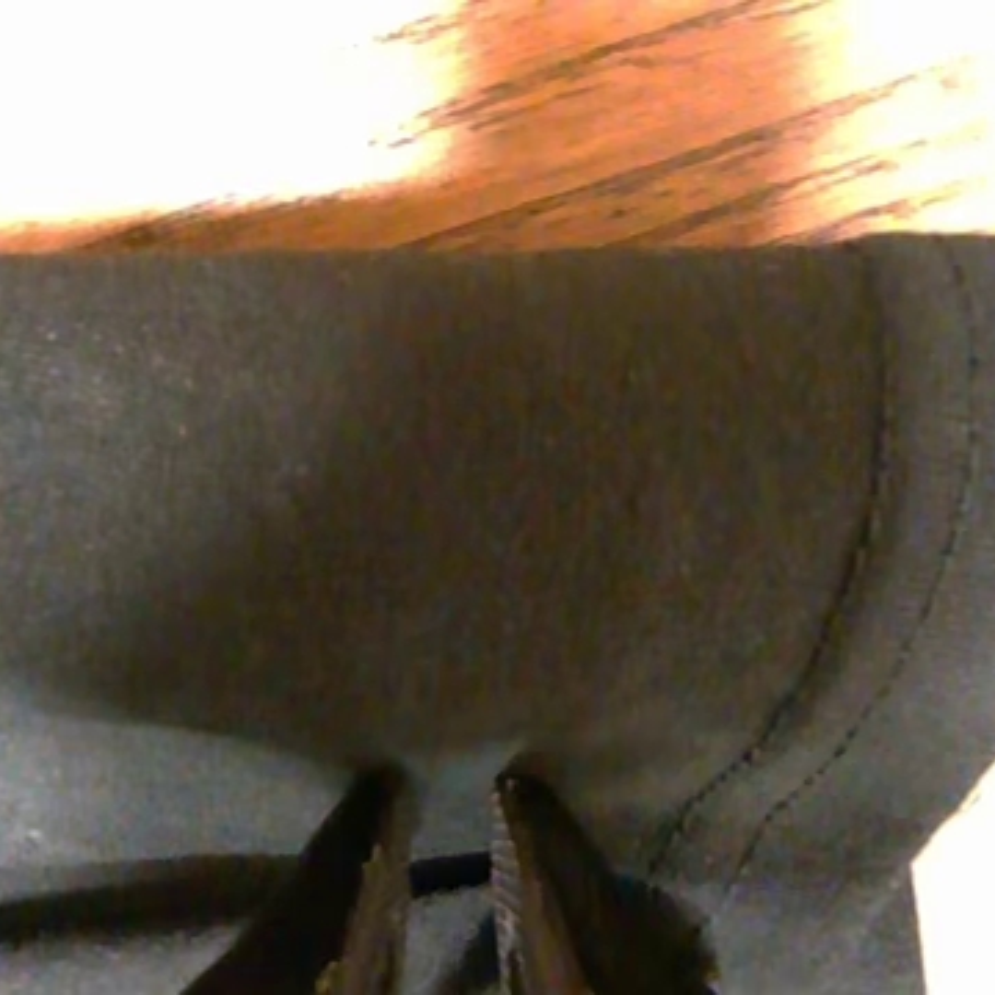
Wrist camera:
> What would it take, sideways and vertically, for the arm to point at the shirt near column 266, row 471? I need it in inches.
Left: 0.6 inches, then up: 1.5 inches.
